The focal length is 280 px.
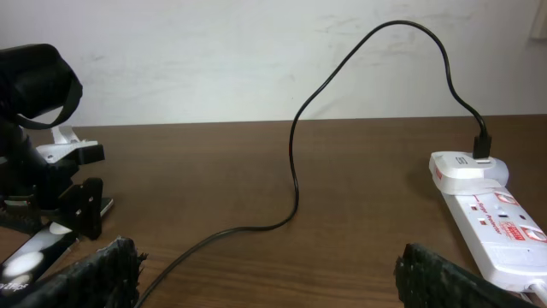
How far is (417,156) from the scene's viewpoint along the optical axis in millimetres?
443

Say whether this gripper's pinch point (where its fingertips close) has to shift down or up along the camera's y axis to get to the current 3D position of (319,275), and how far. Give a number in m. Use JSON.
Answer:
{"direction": "down", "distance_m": 0.088}

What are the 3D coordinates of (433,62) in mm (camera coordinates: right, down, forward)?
(305, -169, 516)

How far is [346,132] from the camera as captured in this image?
54.7cm

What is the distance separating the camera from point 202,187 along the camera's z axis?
0.435 metres

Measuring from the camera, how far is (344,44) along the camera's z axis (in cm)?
53.0

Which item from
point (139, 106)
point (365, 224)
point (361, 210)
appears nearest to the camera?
point (365, 224)

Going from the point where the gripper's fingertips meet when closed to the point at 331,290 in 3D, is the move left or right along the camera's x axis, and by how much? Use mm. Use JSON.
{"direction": "right", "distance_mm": 57}

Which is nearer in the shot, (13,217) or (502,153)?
(13,217)

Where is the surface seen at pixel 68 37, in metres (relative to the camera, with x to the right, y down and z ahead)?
(-0.463, -0.265, 0.629)

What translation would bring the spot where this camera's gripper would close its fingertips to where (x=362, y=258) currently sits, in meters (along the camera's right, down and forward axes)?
(0.096, 0.076, 0.194)

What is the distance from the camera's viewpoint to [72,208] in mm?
307

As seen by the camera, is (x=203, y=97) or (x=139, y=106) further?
(x=139, y=106)

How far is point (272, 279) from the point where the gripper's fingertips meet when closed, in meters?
0.206

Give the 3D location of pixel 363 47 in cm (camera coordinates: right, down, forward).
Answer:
(17.7, -20.1, 52.7)

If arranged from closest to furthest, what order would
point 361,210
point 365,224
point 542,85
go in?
1. point 365,224
2. point 361,210
3. point 542,85

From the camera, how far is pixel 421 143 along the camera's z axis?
47.6cm

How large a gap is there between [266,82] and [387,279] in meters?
0.446

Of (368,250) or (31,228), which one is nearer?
(368,250)

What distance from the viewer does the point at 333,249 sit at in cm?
30.3

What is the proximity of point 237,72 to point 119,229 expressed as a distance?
0.381 meters

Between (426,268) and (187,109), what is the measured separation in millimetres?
647

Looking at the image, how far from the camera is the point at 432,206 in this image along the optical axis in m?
0.342

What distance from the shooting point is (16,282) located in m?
0.307

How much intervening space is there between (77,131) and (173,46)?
14.41 inches

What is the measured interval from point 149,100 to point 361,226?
56.7 cm

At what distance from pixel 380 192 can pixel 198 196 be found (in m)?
0.261
